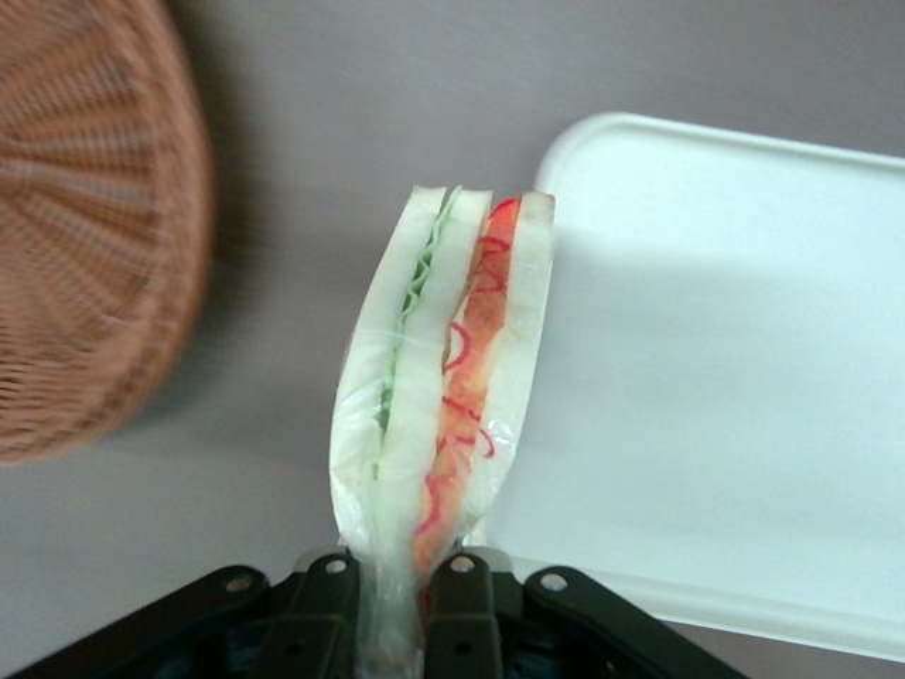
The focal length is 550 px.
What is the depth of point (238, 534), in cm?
34.1
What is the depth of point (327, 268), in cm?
27.8
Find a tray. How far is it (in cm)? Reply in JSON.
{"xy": [711, 460], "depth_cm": 29.7}
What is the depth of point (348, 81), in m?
0.249
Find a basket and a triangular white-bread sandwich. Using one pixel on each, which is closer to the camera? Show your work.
Basket: pixel (105, 169), depth ~ 25.7 cm
Triangular white-bread sandwich: pixel (439, 371), depth ~ 13.8 cm
Comparison: 13.8 < 25.7
Answer: triangular white-bread sandwich
